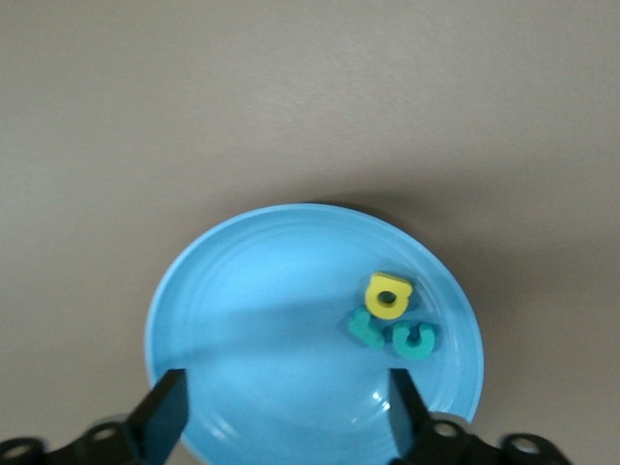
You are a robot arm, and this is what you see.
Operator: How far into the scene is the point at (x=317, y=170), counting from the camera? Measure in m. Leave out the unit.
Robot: 0.228
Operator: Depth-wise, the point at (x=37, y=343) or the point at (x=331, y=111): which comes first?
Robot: point at (x=331, y=111)
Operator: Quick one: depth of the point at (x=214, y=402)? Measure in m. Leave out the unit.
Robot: 0.258
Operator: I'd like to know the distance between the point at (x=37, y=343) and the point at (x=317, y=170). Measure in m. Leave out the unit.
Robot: 0.233
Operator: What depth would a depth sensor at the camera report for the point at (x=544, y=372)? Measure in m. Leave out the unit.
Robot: 0.240
